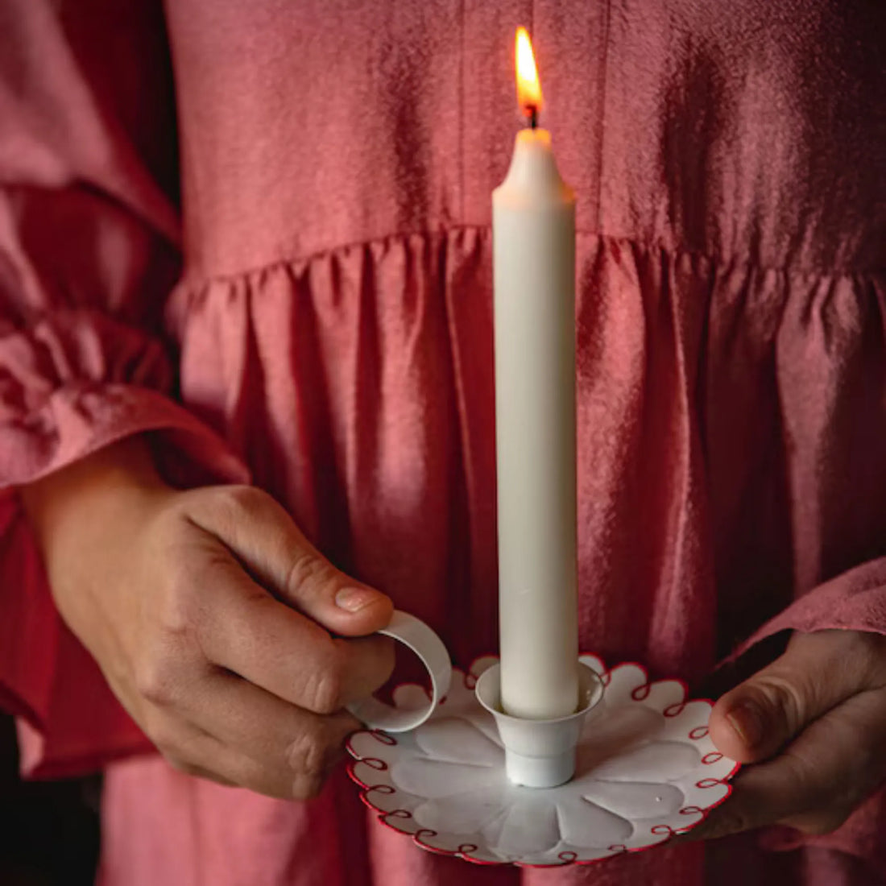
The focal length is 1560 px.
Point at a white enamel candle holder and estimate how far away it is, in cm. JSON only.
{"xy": [498, 751], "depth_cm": 45.5}
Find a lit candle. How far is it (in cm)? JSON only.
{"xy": [535, 416], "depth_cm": 40.7}
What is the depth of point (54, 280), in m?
0.559
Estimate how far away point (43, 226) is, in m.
0.556
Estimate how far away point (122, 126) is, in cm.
56.2
